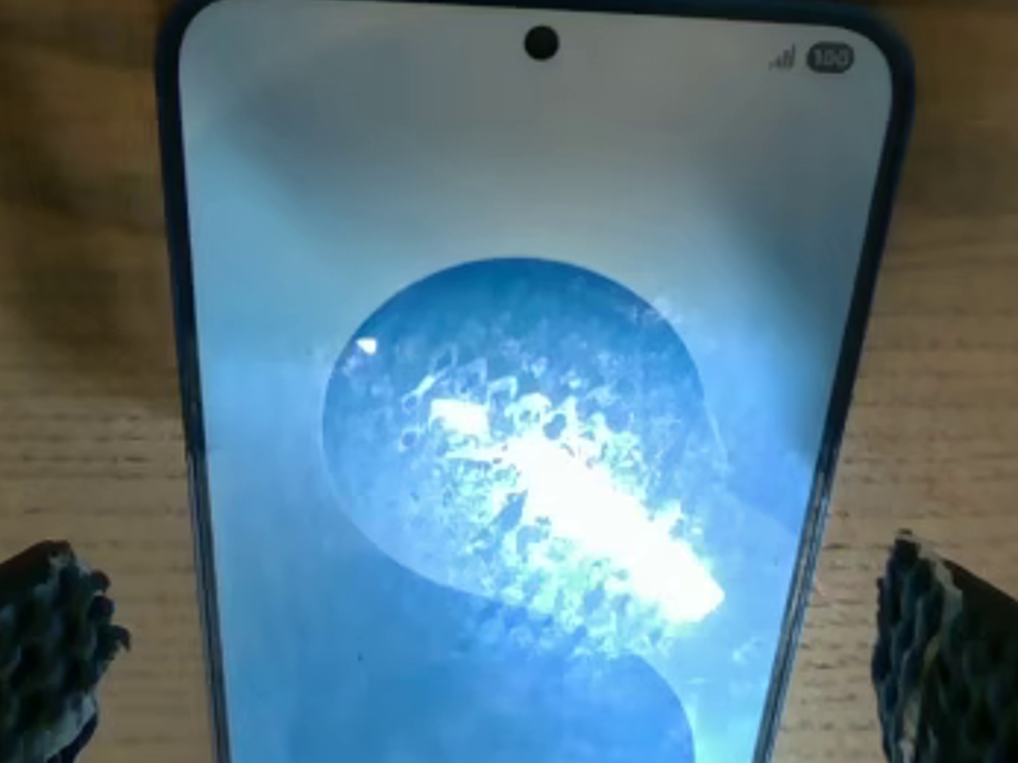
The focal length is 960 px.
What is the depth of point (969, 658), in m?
0.08
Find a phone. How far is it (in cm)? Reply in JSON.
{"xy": [529, 189], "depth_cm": 10.0}
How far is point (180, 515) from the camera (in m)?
0.12
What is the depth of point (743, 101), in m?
0.10
